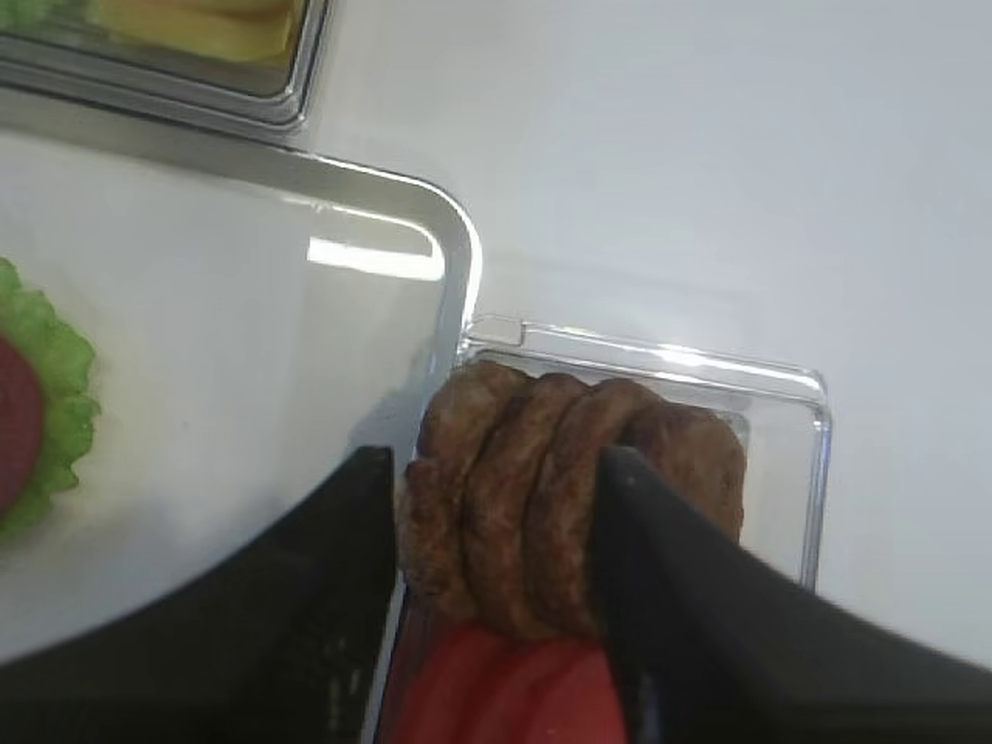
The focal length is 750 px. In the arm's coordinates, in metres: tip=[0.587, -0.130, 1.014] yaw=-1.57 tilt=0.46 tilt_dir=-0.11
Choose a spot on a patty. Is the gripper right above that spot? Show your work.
Patty: pixel (504, 473)
Where the gripper would land: (476, 459)
Gap right in the image ≈ 0.009 m
Gap up in the image ≈ -0.004 m
Image right, in the arm's axes = (cos(yaw), sin(yaw)) = (cos(-1.57), sin(-1.57)) = (0.001, -1.000)
Image up, in the arm's axes = (-sin(yaw), cos(yaw)) = (1.000, 0.001)
Move = gap right × image right + gap up × image up = 0.009 × (0.001, -1.000) + (-0.004) × (1.000, 0.001) = (-0.004, -0.009) m
Target = tip + move = (0.587, -0.130) + (-0.004, -0.009) = (0.583, -0.139) m
Distance to move = √((-0.004)² + (-0.009)²) = 0.010 m
Lined up (within 0.02 m)? 0.010 < 0.02, so yes
